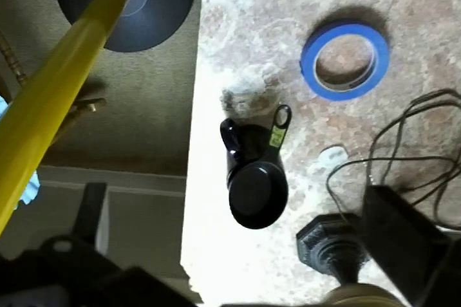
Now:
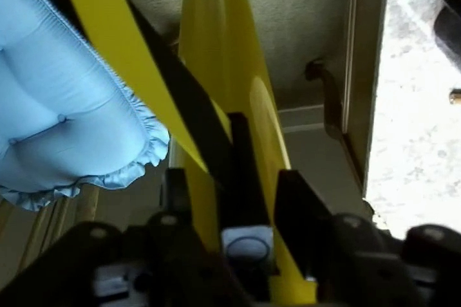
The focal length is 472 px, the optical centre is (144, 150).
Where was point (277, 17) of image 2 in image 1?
[171, 96]
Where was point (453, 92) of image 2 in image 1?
hidden
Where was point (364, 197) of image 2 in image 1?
[180, 262]
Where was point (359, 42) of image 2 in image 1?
hidden
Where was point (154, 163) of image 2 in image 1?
[25, 200]
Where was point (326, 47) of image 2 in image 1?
hidden
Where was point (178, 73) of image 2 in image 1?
out of view
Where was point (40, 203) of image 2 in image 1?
out of view
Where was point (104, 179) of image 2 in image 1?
out of view
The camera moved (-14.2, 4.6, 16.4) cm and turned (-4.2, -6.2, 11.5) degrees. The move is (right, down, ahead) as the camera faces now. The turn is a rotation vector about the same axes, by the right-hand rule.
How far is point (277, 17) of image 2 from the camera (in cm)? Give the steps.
Match in image 1: (171, 96)
Lens distortion: small
Without the rotation = (171, 96) rotated by (4.2, 6.2, -11.5) degrees = (208, 50)
Parallax in x = 208 - 277 = -69 px
Pixels from centre = 208 - 144 = 64 px
Depth = (focal length · move right - pixels from centre · move ahead) / parallax = (472 · (-14.2) - 64 · 16.4) / (-69) = (-6702.4 - 1049.6) / (-69) = -7752 / (-69) = 112.3 cm
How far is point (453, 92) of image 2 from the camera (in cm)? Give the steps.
Match in image 1: hidden, so can't triangulate
Estimated depth ≈ 59.7 cm
